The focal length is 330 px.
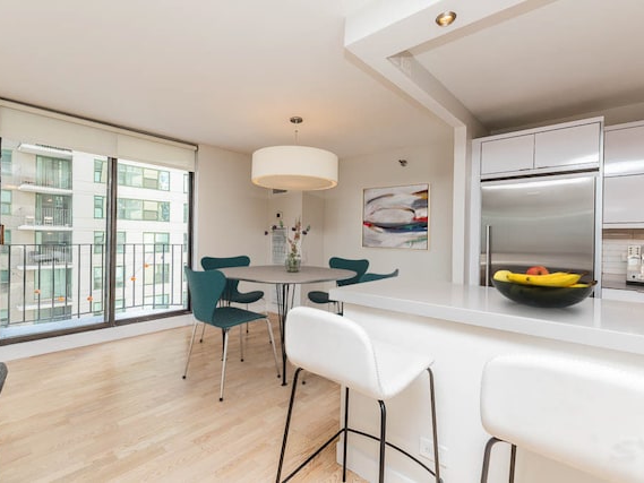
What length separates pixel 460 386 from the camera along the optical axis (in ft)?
4.24

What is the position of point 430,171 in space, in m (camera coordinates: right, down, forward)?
(1.31, -0.85, 4.03)

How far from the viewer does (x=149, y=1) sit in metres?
1.66

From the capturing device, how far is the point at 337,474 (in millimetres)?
1601

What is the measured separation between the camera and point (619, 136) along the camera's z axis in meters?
2.62

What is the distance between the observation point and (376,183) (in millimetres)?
4495

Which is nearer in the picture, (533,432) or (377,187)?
(533,432)

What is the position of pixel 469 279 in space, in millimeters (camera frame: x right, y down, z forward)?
(1383, 362, 3135)

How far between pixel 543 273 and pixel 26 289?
4338 millimetres

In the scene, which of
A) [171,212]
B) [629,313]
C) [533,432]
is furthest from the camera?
[171,212]

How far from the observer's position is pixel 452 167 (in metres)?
3.85

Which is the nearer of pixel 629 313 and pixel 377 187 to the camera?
pixel 629 313

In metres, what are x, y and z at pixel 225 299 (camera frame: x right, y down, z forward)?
(-1.00, 0.60, 3.46)

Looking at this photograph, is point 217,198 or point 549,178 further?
point 217,198

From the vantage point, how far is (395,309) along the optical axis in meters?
1.38

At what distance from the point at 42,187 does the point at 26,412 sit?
85.0 inches

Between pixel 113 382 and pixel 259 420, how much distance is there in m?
1.28

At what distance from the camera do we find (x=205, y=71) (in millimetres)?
2337

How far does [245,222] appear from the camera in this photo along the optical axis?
4741 mm

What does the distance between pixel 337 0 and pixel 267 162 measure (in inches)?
47.3

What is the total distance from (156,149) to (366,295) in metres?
3.39

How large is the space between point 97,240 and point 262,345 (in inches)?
83.2

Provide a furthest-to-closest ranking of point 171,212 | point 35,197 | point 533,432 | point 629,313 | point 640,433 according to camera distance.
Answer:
point 171,212
point 35,197
point 629,313
point 533,432
point 640,433
